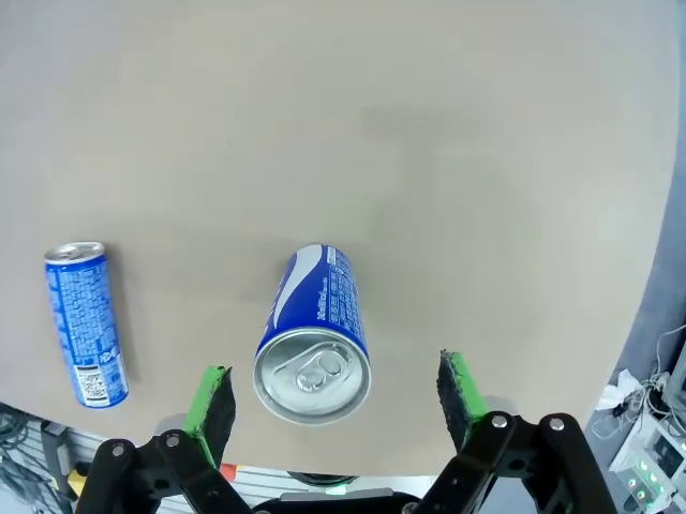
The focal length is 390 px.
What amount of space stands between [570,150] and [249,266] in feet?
0.889

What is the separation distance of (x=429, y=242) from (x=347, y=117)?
0.360ft

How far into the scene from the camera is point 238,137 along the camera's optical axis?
0.258 meters

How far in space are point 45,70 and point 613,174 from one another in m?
0.493

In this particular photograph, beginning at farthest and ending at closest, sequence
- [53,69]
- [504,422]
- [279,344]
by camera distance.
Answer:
[53,69]
[279,344]
[504,422]

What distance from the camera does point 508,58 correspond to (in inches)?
9.65

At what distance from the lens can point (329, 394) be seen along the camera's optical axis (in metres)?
0.172

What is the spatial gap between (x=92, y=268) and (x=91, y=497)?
22.6 cm

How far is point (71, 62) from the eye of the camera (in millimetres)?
228

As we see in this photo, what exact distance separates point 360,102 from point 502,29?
0.126 meters

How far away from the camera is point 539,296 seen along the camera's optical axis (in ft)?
1.002

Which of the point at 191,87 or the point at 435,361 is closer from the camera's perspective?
the point at 191,87

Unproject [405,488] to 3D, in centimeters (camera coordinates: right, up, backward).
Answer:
(8.6, -31.0, -47.5)

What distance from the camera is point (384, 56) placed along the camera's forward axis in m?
0.245

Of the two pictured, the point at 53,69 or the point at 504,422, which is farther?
the point at 53,69

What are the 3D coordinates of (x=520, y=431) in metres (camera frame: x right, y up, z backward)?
(0.051, -0.048, -0.098)

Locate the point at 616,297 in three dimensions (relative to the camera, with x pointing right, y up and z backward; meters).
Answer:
(0.263, -0.031, -0.310)

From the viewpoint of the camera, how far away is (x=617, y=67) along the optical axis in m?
0.244

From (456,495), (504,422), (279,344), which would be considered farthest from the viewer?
(279,344)

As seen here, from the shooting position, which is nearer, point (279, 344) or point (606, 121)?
point (279, 344)

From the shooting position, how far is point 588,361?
331mm

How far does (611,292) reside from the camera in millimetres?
308

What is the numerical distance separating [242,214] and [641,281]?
37.4 centimetres
